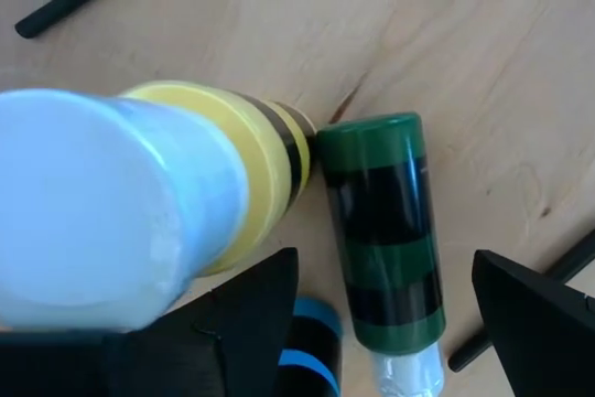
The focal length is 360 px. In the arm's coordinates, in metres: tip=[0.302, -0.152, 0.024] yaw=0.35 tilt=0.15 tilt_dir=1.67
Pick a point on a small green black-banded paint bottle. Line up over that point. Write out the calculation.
Small green black-banded paint bottle: at (383, 238)
Where the gripper would land: (384, 264)
Error right in the image ~ 0.000 m
Error up in the image ~ 0.009 m
Image right, in the arm's axes = (cos(yaw), sin(yaw)) = (cos(0.35), sin(0.35)) = (0.939, 0.343)
Image up, in the arm's axes = (-sin(yaw), cos(yaw)) = (-0.343, 0.939)
Move = error right * image right + error up * image up = 0.000 * (0.939, 0.343) + 0.009 * (-0.343, 0.939) = (-0.003, 0.008) m
Target = tip + move = (0.302, -0.152) + (-0.003, 0.008) = (0.299, -0.144) m
Distance to move = sqrt((-0.003)**2 + 0.008**2) = 0.009 m
Already lined up (within 0.02 m)? 0.009 < 0.02, so yes
